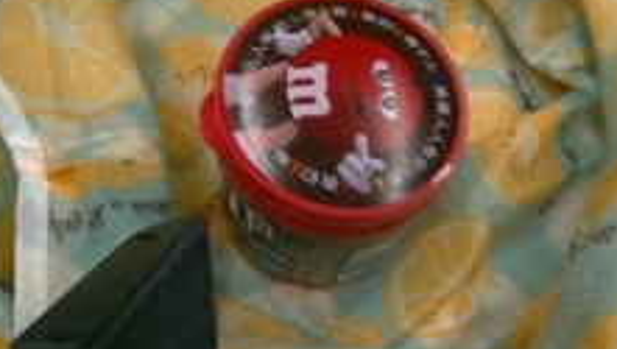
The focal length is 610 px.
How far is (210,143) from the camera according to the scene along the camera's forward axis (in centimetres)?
15.3

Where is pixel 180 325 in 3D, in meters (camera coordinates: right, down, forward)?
(-0.017, 0.021, 0.084)

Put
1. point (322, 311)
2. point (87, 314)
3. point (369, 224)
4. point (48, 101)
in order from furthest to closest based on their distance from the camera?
1. point (322, 311)
2. point (48, 101)
3. point (369, 224)
4. point (87, 314)

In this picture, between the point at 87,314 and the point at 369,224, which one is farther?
the point at 369,224

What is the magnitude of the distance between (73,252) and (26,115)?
4.0cm

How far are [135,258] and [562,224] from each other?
0.185 meters

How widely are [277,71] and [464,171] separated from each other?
8.8 centimetres

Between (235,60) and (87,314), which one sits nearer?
(87,314)

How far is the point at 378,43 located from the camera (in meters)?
0.158

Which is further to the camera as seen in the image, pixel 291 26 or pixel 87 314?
pixel 291 26

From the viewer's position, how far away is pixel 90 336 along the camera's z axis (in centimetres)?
6.4

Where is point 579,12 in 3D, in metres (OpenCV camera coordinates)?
(0.108, -0.065, 0.231)

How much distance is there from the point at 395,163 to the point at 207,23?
0.102 metres

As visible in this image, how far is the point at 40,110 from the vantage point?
0.560 ft

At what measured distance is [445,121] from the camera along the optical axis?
5.99 inches

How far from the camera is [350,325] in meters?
0.193

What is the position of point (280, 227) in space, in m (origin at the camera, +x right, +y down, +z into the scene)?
(-0.006, 0.013, 0.155)

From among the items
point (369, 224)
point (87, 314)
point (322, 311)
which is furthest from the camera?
point (322, 311)

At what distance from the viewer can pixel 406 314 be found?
0.650 feet

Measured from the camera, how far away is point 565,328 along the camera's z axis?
17.1 cm

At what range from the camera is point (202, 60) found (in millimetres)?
215

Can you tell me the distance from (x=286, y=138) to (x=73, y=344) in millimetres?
88

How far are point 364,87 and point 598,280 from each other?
0.296ft
